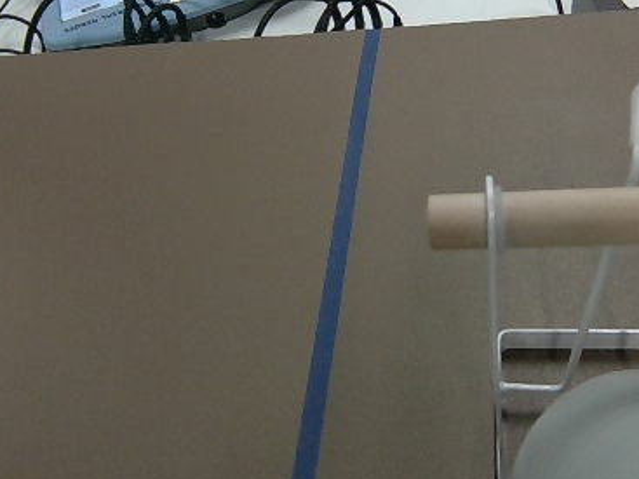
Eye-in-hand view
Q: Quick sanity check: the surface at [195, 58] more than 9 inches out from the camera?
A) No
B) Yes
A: B)
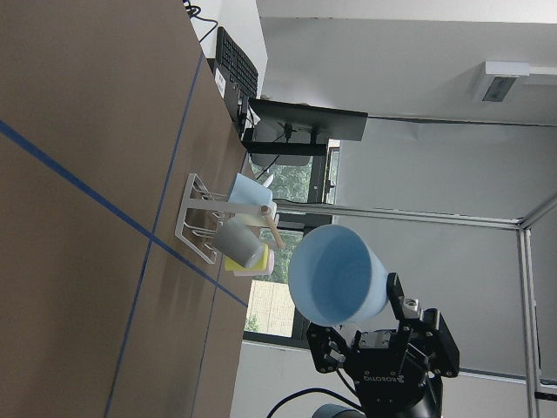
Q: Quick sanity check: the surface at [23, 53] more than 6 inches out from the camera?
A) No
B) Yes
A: B)
